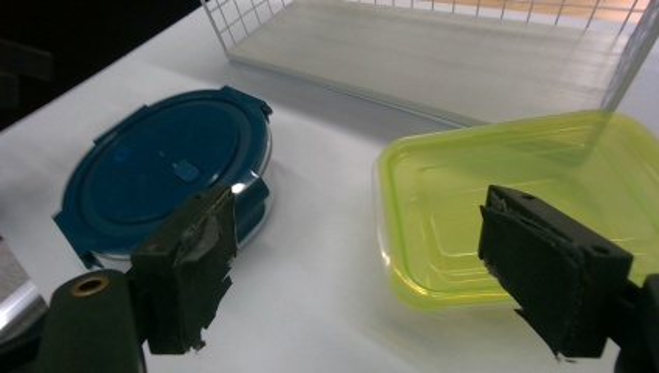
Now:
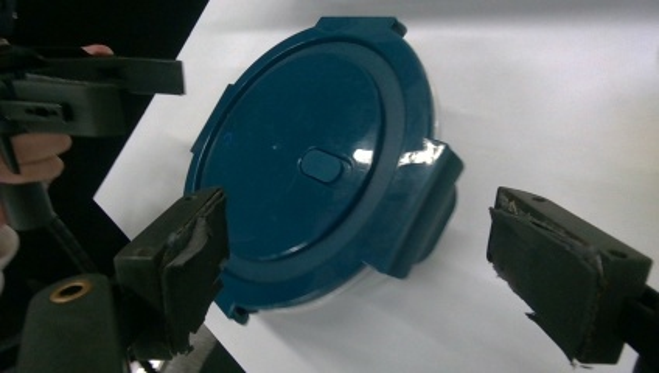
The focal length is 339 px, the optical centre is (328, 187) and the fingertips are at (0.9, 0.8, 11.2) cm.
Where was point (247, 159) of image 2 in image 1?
[138, 156]
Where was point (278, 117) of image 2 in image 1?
[171, 136]
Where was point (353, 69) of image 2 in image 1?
[230, 122]
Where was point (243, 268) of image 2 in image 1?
[105, 225]
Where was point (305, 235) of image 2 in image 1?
[160, 210]
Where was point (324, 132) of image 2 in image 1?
[196, 152]
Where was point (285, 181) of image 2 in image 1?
[160, 176]
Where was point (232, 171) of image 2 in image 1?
[123, 162]
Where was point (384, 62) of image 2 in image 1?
[249, 125]
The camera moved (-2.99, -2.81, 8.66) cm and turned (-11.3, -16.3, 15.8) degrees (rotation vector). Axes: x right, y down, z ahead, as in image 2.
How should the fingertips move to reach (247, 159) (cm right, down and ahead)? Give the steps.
In image 1: (138, 156)
Lens distortion: small
Corrected for the turn = (138, 156) rotated by (11.3, 16.3, -15.8) degrees = (237, 131)
Parallax in y = 131 - 159 = -28 px
Pixels from centre = 131 - 187 = -56 px
Depth = (focal length * move down - pixels from centre * move ahead) / parallax = (339 * (-2.81) - (-56) * 8.66) / (-28) = (-952.59 - (-484.96)) / (-28) = -467.63 / (-28) = 16.7 cm
Right of the camera = (x - centre x) * depth / focal length = (247 - 328) * 16.7 / 339 = -4.0 cm
Down from the camera = (y - centre y) * depth / focal length = (159 - 187) * 16.7 / 339 = -1.4 cm
Offset = (right, down, depth) - fingertips = (-4.0, -1.4, 16.7) - (0.9, 0.8, 11.2) = (-4.9, -2.2, 5.5) cm
Is that point where the fingertips would close? no
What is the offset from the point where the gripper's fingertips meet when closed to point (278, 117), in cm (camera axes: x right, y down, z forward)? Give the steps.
In image 1: (171, 136)
Lens distortion: small, but there's too little parallax to triangulate reliably
Estimated depth: about 17.0 cm
Right of the camera = (x - centre x) * depth / focal length = (278 - 328) * 17.0 / 339 = -2.5 cm
Down from the camera = (y - centre y) * depth / focal length = (117 - 187) * 17.0 / 339 = -3.5 cm
Offset = (right, down, depth) - fingertips = (-2.5, -3.5, 17.0) - (0.9, 0.8, 11.2) = (-3.4, -4.3, 5.8) cm
Is that point where the fingertips would close? no
